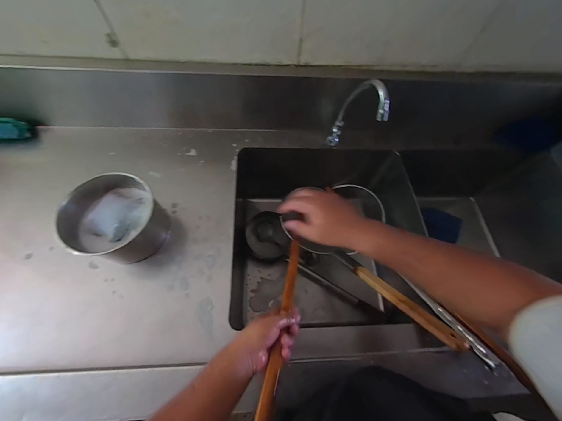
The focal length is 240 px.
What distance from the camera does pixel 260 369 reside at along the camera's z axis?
1.223 ft

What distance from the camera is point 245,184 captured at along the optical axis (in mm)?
893

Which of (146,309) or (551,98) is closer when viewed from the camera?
(146,309)

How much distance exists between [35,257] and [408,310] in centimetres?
81.9

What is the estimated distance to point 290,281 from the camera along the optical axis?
52.3cm

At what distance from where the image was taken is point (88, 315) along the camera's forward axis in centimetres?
47.3

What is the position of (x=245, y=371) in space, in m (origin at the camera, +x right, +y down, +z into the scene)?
(-0.054, 0.243, 0.360)

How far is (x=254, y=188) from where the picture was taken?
906 millimetres

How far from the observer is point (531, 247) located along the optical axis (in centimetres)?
95.5

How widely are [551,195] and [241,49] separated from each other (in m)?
1.063

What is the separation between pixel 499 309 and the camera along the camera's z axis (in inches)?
11.85

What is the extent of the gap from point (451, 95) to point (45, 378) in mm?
1309

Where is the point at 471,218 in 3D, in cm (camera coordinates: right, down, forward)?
(73.4, 3.2, 91.9)

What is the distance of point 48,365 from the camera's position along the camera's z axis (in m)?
0.418

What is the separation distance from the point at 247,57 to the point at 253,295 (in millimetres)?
681

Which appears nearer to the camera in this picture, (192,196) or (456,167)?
(192,196)

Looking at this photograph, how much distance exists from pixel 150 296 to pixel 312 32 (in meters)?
0.673

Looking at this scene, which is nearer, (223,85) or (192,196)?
(192,196)

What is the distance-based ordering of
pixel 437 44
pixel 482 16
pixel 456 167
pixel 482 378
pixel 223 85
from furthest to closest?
pixel 456 167
pixel 223 85
pixel 437 44
pixel 482 16
pixel 482 378

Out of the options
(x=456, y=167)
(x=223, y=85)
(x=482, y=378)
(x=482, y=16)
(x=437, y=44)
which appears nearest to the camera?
(x=482, y=378)

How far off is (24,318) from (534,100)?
1359 millimetres

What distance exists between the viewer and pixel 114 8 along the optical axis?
0.489m

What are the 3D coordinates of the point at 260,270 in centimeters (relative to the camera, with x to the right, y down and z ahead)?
(-7.3, 20.8, 82.9)
